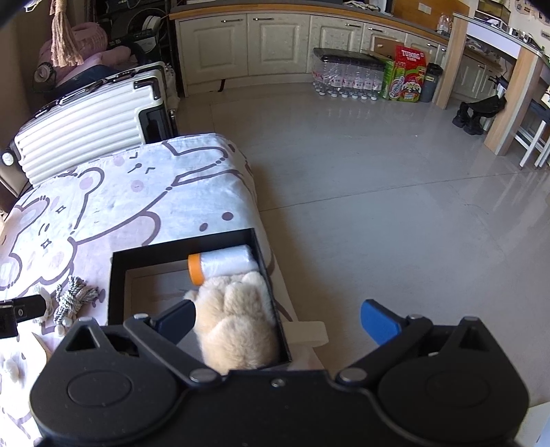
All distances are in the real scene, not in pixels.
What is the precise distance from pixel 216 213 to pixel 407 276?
0.462m

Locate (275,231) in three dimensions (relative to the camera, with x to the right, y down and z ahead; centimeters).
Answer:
(-1.2, -1.5, 63.4)

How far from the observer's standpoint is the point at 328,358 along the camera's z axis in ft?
1.469

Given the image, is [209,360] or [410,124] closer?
[209,360]

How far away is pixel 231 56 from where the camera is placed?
1.107 m

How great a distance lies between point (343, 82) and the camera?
1.148 metres

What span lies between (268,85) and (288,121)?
0.487 meters

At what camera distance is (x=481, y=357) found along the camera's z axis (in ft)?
0.166

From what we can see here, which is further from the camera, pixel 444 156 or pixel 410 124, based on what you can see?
pixel 410 124

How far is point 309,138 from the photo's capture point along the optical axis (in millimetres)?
923

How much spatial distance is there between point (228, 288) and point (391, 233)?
0.520m

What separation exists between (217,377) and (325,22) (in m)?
1.608

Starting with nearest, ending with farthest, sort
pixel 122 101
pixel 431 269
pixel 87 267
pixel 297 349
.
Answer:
pixel 297 349
pixel 87 267
pixel 122 101
pixel 431 269

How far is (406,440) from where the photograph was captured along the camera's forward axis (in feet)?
0.111

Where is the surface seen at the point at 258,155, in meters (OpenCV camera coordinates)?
(-0.075, -0.280, 0.837)

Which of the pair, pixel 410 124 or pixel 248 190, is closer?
pixel 248 190

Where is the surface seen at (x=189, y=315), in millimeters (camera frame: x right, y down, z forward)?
(-42, 36, 110)

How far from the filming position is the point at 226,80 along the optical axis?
121.2cm

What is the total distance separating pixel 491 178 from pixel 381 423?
1307 millimetres

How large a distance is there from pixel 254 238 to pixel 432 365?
282 millimetres

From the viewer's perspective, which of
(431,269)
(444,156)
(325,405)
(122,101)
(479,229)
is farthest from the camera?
(444,156)

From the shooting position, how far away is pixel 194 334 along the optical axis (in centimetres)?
29.9

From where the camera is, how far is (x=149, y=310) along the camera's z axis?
31.1 cm
